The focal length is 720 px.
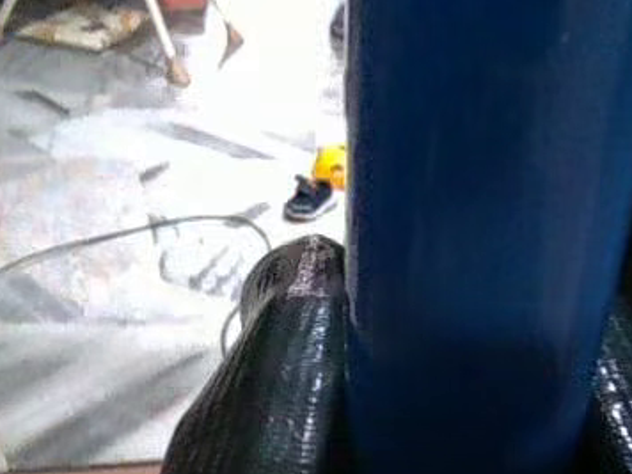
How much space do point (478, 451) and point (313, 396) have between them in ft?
0.047

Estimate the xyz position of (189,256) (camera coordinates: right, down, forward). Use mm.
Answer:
(-253, 38, 1486)

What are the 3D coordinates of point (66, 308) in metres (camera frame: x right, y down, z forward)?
(-0.435, 0.124, 1.311)

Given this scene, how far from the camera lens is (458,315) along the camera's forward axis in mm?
53

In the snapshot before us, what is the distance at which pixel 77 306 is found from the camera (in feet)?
4.326

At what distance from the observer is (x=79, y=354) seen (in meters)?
1.221

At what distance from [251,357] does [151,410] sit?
1.124 metres

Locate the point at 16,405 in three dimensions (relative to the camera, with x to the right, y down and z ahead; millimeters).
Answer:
(-443, 250, 1115)

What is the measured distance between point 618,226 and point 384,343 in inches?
0.80

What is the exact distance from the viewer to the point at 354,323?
0.196ft

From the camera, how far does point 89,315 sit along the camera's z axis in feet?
4.276

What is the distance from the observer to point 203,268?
145.6cm

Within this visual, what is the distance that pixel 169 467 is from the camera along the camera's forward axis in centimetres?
6.1

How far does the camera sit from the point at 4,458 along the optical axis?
40.80 inches

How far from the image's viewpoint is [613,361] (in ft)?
0.208

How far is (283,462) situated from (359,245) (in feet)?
0.058
